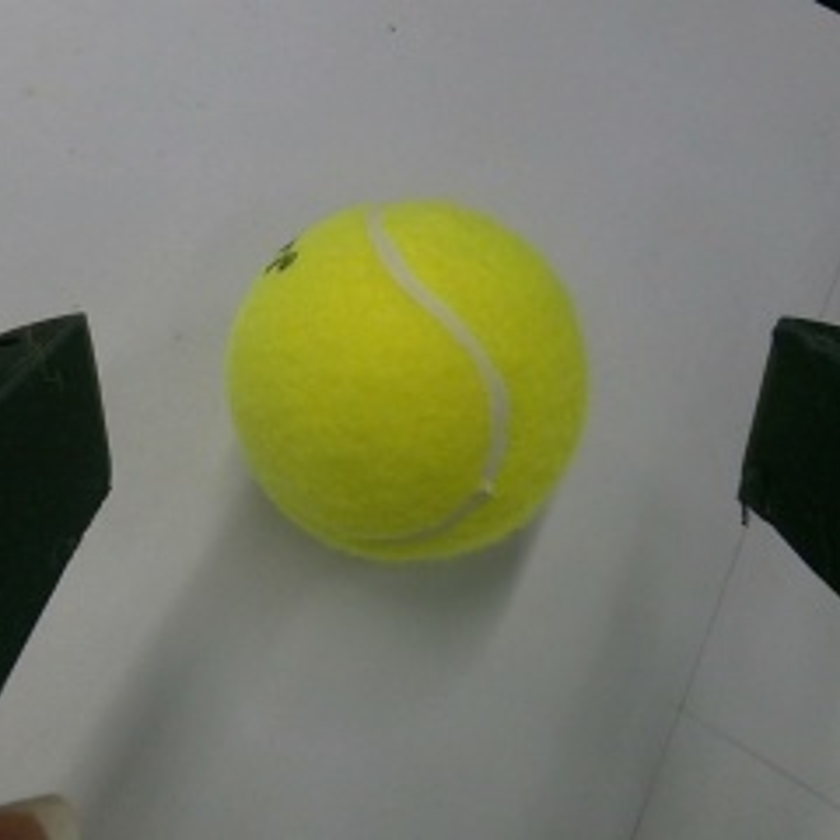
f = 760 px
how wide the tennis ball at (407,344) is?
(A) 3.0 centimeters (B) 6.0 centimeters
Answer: (B)
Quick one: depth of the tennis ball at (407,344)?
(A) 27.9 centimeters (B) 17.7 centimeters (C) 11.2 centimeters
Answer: (C)
